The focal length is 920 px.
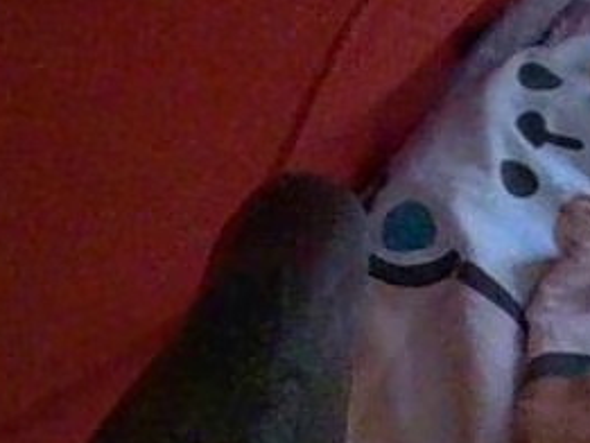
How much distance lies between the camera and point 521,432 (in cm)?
34.0

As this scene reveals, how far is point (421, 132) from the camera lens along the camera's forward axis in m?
0.433

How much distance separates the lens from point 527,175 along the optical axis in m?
0.409

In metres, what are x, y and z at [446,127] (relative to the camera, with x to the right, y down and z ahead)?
(0.071, -0.044, 0.424)

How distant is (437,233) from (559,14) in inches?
8.74

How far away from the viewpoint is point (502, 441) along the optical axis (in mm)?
346

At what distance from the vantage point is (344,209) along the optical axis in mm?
98

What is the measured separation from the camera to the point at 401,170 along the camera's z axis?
0.422 metres

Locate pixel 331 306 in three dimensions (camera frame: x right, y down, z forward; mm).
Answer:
(3, 7, 80)

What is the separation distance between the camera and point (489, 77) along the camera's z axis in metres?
0.433

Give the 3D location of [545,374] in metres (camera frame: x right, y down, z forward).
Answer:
(0.098, 0.060, 0.349)

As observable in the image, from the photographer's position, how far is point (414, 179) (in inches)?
16.23

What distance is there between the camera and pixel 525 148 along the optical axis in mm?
413
